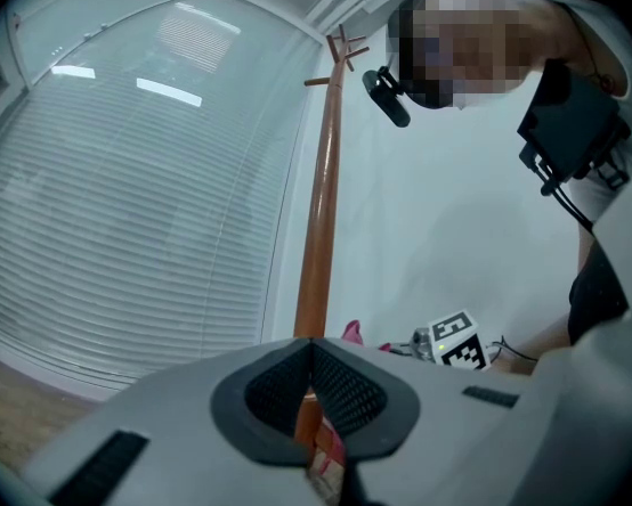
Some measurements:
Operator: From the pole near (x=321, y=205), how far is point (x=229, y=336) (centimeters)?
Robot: around 41.0 cm
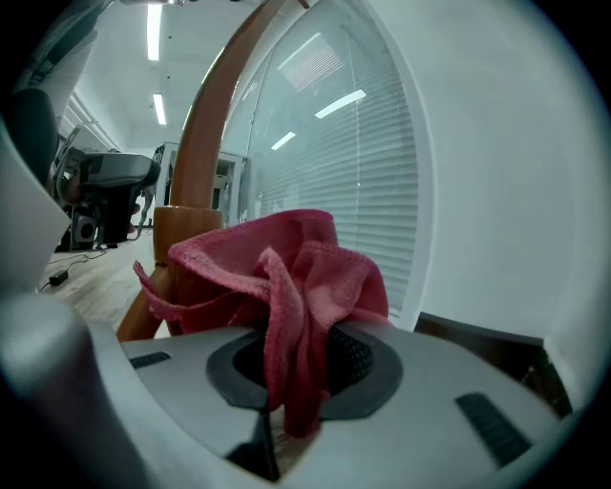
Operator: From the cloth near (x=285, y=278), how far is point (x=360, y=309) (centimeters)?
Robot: around 5.8 cm
